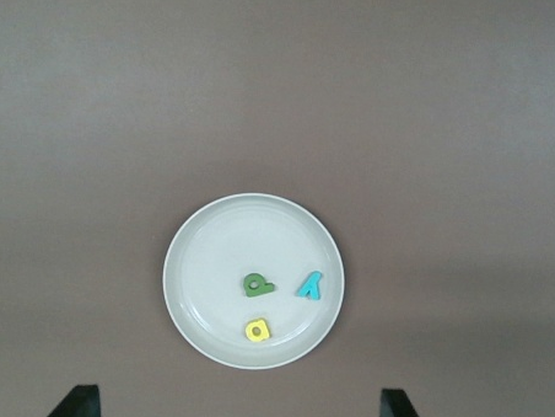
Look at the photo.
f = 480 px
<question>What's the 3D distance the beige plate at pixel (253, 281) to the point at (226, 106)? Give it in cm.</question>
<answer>Around 19.5 cm.</answer>
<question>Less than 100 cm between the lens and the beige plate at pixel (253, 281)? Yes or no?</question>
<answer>Yes.</answer>
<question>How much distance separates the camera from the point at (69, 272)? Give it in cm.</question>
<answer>Around 54.7 cm.</answer>
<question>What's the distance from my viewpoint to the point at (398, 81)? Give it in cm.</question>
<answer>Around 51.3 cm.</answer>
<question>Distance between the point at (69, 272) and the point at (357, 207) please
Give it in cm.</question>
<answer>Around 34.0 cm.</answer>
